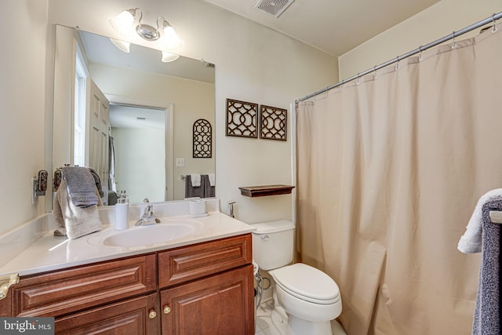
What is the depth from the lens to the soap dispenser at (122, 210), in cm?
113.5
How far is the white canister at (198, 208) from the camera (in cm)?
140.7
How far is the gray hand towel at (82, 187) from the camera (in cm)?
102.1
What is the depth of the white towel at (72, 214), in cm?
98.6
